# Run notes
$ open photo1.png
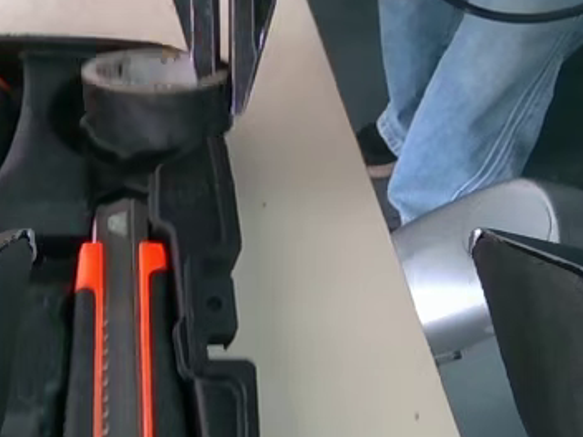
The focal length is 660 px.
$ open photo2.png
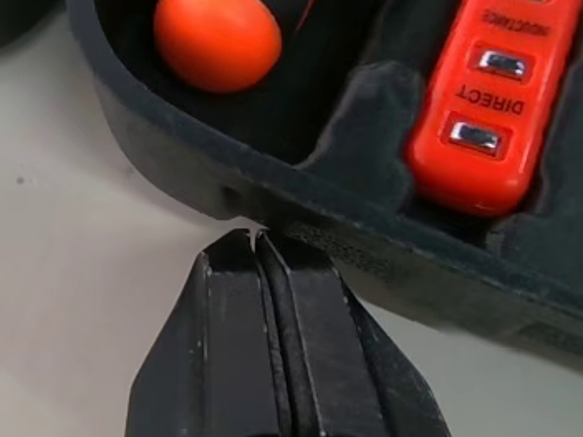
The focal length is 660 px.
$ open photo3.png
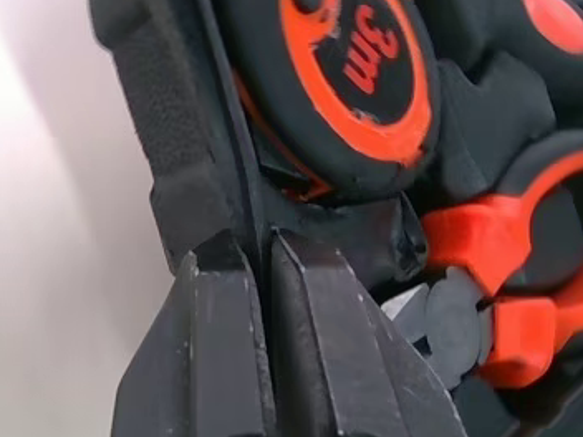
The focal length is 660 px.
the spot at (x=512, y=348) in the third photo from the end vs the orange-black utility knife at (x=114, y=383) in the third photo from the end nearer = spot at (x=512, y=348) in the third photo from the end
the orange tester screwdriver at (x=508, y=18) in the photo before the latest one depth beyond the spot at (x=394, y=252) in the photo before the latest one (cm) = 2.0
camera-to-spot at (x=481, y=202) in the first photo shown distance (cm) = 44.5
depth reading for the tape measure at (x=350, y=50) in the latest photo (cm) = 12.0
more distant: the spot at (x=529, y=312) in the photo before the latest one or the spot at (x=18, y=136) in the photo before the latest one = spot at (x=18, y=136) in the photo before the latest one
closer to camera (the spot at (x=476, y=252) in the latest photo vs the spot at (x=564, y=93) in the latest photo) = spot at (x=476, y=252) in the latest photo
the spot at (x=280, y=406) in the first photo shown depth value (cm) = 21.1
